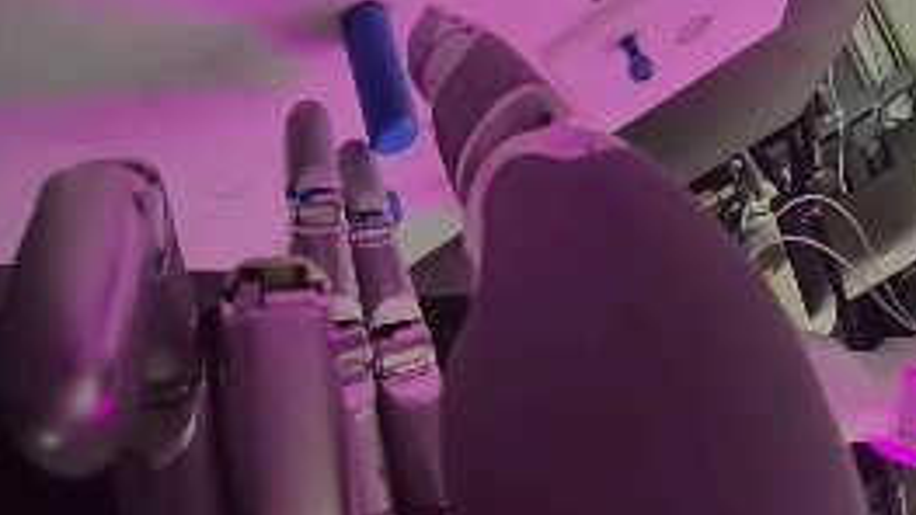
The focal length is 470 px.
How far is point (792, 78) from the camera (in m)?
0.454
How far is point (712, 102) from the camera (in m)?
0.404
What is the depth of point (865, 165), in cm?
125.4
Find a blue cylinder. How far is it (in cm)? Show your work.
Location: (374, 57)
Edge pixels: (362, 2), (397, 151)
Apparent size = sqrt((397 - 362)^2 + (151 - 2)^2) = 153 px
True size: about 4.5 cm
Distance from the camera = focal length * true size / apparent size = 470 * 4.5 / 153 = 13.8 cm
